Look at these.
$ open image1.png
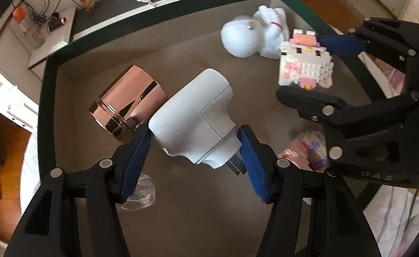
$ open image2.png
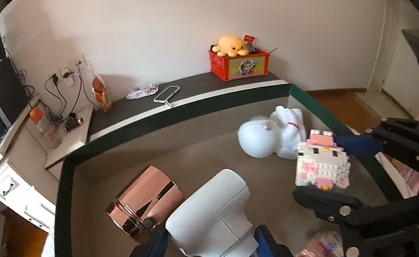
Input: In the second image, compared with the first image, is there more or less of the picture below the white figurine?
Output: less
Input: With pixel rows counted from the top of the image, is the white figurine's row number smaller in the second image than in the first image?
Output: no
